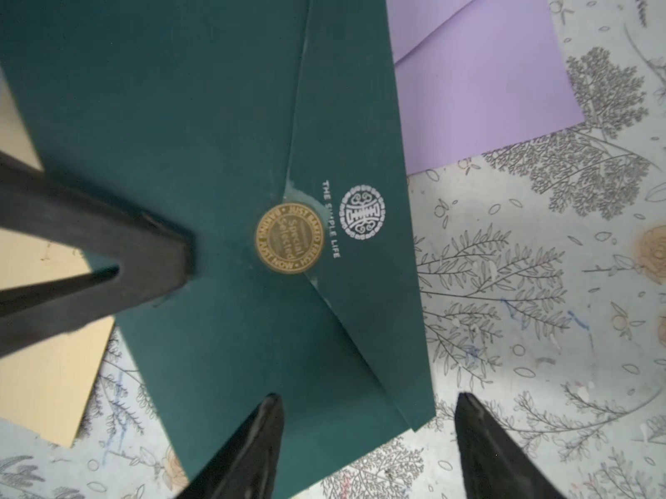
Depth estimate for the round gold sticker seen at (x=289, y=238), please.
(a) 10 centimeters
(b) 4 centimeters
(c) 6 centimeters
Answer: (a)
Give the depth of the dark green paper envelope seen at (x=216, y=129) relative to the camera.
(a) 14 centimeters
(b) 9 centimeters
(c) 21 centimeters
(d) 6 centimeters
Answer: (b)
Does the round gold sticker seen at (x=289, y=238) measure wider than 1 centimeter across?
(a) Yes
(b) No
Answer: (a)
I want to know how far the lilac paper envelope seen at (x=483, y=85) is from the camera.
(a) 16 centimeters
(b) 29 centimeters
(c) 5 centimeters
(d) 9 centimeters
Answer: (a)
